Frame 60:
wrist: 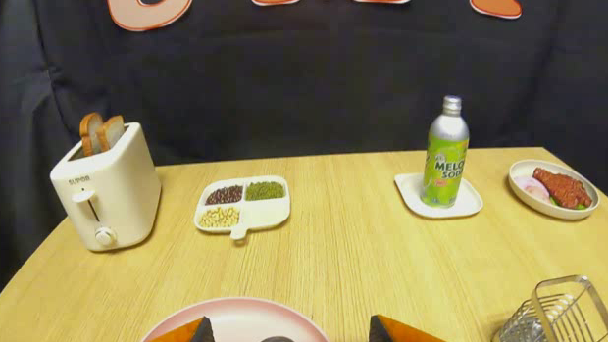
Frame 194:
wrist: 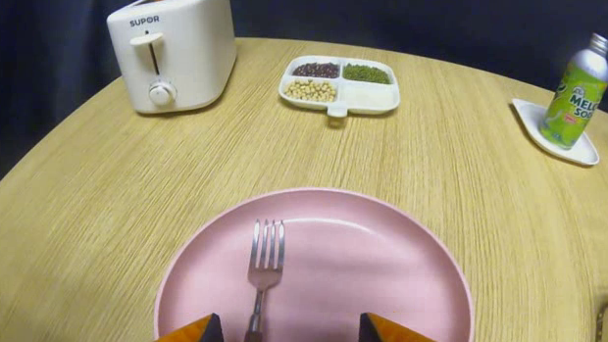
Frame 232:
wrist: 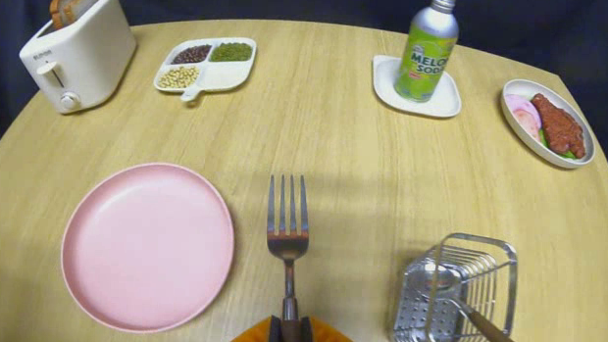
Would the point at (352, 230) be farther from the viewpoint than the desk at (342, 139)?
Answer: no
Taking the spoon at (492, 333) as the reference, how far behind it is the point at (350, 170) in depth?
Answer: Estimated 0.215 meters.
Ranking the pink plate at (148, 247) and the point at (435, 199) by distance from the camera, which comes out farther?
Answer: The point at (435, 199) lies farther out.
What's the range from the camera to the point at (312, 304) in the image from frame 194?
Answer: Maybe 0.199 meters.
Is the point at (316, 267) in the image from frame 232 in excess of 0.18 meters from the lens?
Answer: yes
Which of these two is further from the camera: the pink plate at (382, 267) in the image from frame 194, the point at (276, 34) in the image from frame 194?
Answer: The point at (276, 34) in the image from frame 194, by depth.
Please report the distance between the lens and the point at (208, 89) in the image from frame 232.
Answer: 0.450 meters, roughly.
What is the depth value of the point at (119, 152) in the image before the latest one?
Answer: 0.327 meters.
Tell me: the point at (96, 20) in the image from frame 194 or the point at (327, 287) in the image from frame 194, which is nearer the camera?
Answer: The point at (327, 287) in the image from frame 194 is closest.
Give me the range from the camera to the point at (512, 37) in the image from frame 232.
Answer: Looks like 0.585 meters.
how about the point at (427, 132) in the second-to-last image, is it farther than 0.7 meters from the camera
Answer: no
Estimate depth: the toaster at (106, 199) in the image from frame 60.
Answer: I'd say 0.396 meters.
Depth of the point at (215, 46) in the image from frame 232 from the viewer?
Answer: 0.521 meters.
